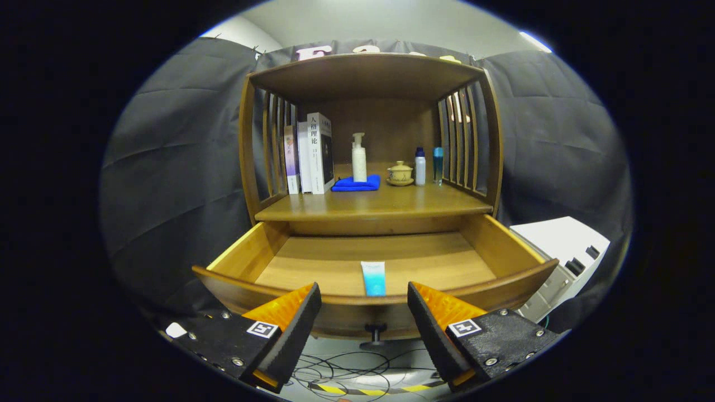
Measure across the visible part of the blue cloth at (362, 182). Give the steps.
Actual size ~ 13.4 cm
Endpoints: (335, 183), (379, 182)
Size in the image = sqrt((379 - 335)**2 + (183 - 182)**2) = 44 px
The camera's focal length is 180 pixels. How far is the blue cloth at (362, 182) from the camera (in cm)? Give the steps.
Distance = focal length * actual size / size in the image = 180 * 13.4 / 44 = 54.8 cm
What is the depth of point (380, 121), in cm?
59.6
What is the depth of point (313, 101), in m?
0.540
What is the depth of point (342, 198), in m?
0.456
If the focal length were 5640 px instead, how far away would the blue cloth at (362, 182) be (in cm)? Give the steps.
Distance = focal length * actual size / size in the image = 5640 * 13.4 / 44 = 1717.6 cm
